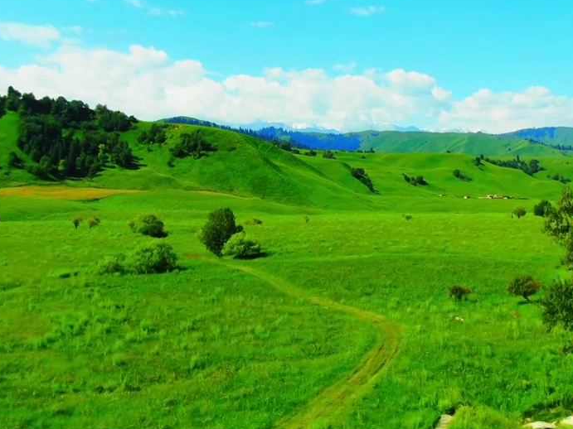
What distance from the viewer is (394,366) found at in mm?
35807

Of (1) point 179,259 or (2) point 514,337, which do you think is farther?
(1) point 179,259

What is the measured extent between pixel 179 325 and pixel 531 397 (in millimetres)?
25623

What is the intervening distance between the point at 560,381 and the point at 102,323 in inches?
1293

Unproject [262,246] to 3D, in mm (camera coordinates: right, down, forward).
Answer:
(-2935, 4314, 77120)

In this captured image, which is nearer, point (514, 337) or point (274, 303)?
point (514, 337)

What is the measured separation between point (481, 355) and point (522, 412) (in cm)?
678

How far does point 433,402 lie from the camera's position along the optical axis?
30740mm

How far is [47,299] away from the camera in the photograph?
51.0 m

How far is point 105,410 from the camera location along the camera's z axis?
99.0ft

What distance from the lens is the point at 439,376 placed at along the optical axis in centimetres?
3463

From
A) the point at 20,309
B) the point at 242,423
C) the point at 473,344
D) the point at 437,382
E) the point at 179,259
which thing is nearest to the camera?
the point at 242,423

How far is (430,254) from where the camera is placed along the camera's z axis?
68622mm

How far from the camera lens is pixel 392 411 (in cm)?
2968

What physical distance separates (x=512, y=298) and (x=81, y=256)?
157 feet

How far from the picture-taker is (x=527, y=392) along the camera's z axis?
112 ft

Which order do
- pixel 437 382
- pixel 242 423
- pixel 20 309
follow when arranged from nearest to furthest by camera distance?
1. pixel 242 423
2. pixel 437 382
3. pixel 20 309

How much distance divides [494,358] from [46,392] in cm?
2779

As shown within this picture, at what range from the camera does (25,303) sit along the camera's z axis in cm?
4933

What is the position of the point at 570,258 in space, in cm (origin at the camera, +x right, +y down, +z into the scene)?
(2158, 343, 4028)

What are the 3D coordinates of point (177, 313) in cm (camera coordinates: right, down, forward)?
(-853, 797, 4733)

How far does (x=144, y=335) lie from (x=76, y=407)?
444 inches
